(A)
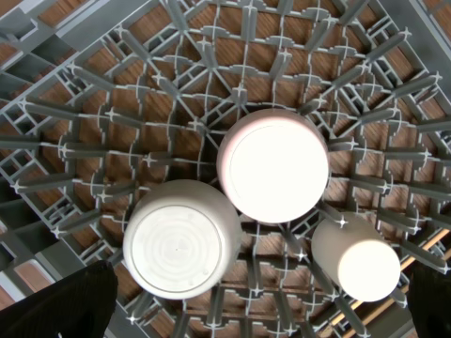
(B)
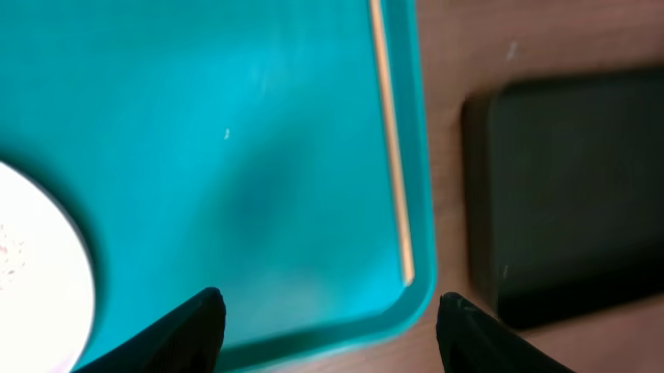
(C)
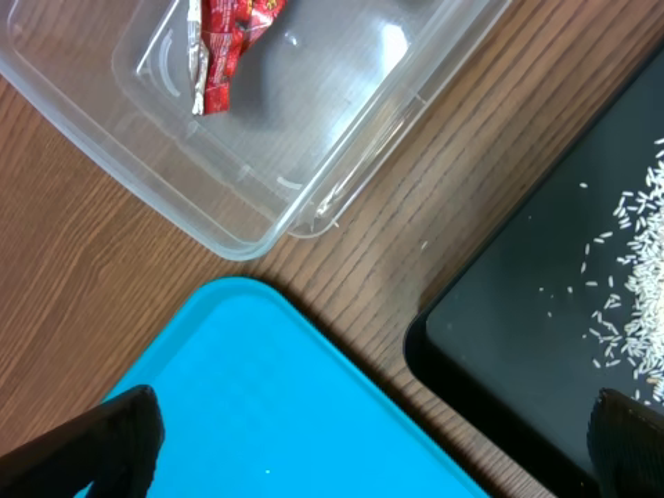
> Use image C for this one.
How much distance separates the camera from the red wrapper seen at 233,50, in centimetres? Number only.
25.8
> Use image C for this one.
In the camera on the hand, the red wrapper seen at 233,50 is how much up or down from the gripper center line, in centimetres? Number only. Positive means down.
-6.7
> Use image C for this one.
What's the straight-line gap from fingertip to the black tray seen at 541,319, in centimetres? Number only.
21.2
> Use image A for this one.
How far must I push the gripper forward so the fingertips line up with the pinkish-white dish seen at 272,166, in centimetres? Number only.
17.9
